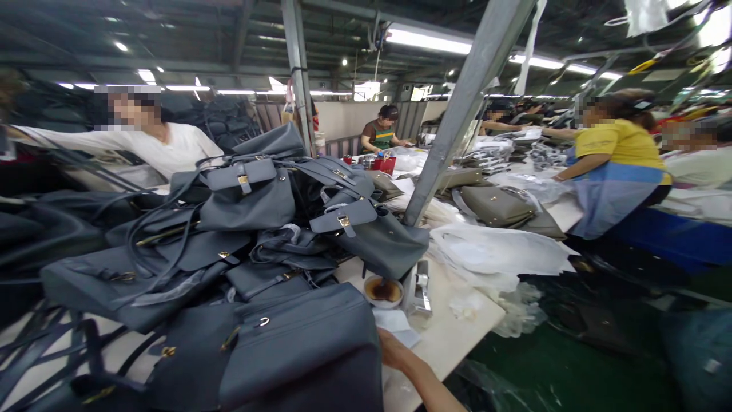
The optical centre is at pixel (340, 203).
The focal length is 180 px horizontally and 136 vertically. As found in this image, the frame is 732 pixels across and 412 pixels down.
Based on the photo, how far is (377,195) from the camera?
67.4 centimetres

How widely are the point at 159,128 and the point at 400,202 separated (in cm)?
143.5

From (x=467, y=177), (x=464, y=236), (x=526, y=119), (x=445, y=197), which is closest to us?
(x=464, y=236)

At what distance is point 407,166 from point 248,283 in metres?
1.513

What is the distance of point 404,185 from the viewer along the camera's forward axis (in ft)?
3.177

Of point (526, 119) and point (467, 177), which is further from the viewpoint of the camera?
point (526, 119)

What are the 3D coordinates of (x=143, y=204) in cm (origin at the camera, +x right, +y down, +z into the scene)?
(-91.0, 0.4, 83.1)

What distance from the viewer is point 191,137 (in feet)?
3.808

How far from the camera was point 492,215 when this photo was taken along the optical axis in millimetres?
803

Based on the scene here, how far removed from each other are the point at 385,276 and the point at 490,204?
0.674 meters

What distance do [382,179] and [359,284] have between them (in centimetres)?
62.5

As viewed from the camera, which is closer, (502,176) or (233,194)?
(233,194)

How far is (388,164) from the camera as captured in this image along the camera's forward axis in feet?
3.884

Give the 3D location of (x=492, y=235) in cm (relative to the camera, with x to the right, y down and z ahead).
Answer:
(58.7, 16.0, 69.2)

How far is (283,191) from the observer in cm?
54.1

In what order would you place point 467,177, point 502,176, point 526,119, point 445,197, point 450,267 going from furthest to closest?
point 526,119 → point 502,176 → point 445,197 → point 467,177 → point 450,267

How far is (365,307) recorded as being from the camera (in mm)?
319

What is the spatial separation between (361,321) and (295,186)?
50.6 cm

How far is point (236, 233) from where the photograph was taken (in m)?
0.624

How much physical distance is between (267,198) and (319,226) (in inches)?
7.29

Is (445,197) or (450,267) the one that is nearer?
(450,267)

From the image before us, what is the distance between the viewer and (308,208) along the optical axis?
27.33 inches

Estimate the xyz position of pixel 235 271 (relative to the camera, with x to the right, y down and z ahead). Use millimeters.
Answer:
(-275, 236, 474)
